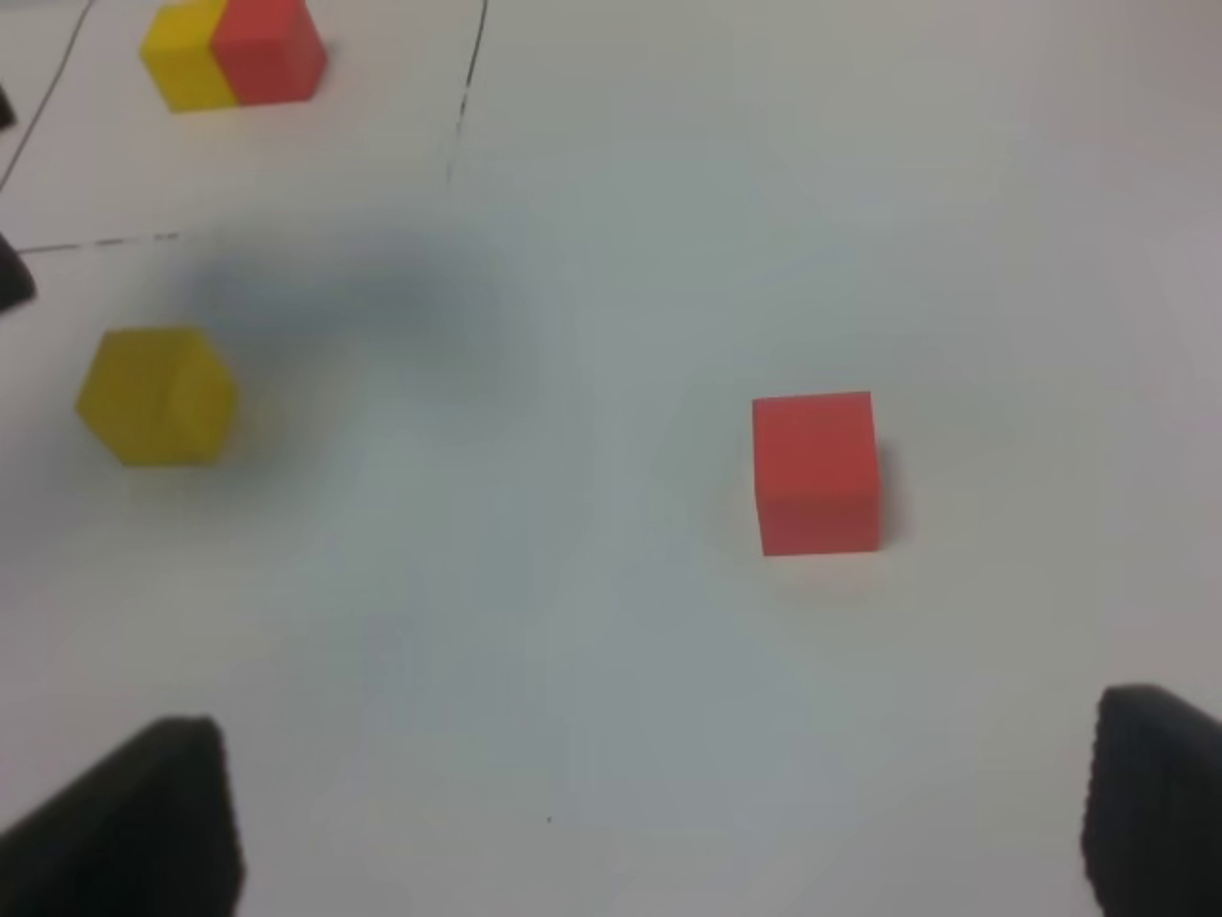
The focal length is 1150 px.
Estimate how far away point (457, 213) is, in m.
0.49
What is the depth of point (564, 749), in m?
0.33
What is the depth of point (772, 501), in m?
0.34
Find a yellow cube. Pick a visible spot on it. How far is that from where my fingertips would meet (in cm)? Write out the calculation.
Where the fingertips would meet: at (651, 761), depth ≈ 12.0 cm
Yellow cube: at (159, 396), depth ≈ 39.6 cm
Forward = object depth − fingertip depth = 39.6 − 12.0 = 27.6 cm
Right of the fingertips ≈ -15.8 cm
Down from the fingertips ≈ -5.4 cm
Straight-line distance = √(forward² + right² + down²) = √(27.6² + (-15.8)² + (-5.4)²) = 32.3 cm
